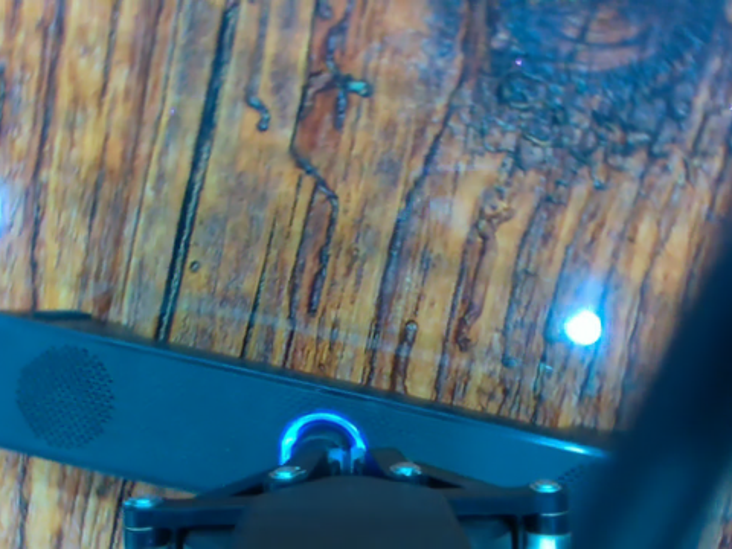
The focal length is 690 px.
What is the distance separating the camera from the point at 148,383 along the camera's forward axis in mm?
293

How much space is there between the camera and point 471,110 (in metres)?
0.323

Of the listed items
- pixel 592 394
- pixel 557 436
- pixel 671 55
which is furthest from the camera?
pixel 592 394

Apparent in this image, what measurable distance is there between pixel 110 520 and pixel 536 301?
0.250 m

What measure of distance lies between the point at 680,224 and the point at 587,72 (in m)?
0.083

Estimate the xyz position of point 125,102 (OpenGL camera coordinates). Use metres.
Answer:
(-0.117, 0.083, -0.334)

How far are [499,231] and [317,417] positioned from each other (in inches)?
4.84

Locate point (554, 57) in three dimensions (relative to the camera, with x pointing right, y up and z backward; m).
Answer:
(0.086, 0.099, -0.318)

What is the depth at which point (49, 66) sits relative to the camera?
1.098ft

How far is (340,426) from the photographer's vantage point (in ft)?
0.950

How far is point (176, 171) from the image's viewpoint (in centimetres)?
33.7

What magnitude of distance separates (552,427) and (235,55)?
23.0 centimetres

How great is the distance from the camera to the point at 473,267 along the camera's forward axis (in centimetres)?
33.3

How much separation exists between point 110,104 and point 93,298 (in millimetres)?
97

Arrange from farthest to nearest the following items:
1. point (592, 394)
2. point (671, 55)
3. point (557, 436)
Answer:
point (592, 394), point (671, 55), point (557, 436)

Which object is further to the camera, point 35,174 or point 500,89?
point 35,174

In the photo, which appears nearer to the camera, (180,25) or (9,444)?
(9,444)

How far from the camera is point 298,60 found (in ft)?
1.069

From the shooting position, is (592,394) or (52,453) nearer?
(52,453)

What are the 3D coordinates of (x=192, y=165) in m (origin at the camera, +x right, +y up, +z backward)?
(-0.085, 0.053, -0.336)

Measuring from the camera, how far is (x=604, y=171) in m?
0.323

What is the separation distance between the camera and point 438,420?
288 mm

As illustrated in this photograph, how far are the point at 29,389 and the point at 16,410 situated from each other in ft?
0.038
